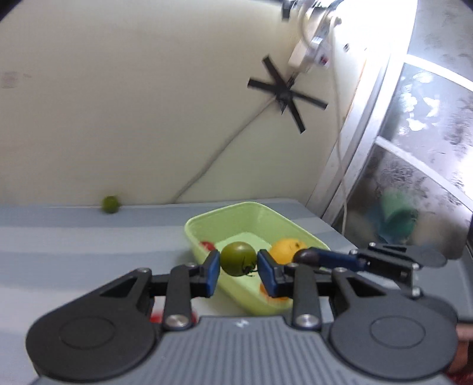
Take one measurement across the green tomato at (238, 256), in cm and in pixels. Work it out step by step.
Actual span: about 2.4 cm
Endpoints: (238, 241), (238, 276)
Span in pixels = 276 - 241 = 35 px
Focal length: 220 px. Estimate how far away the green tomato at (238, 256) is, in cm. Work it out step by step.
Depth = focal length * actual span / span in pixels = 220 * 2.4 / 35 = 15.1 cm
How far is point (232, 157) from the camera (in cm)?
43.3
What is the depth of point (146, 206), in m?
0.38
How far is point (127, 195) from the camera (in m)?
0.36
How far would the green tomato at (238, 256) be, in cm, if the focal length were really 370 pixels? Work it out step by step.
Depth = focal length * actual span / span in pixels = 370 * 2.4 / 35 = 25.4 cm
